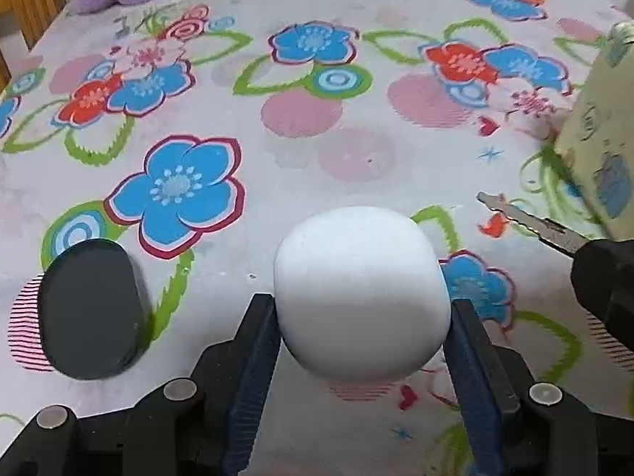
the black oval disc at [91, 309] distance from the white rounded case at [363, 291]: 5.2 in
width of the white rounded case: 1.8 in
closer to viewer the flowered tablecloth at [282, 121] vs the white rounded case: the white rounded case
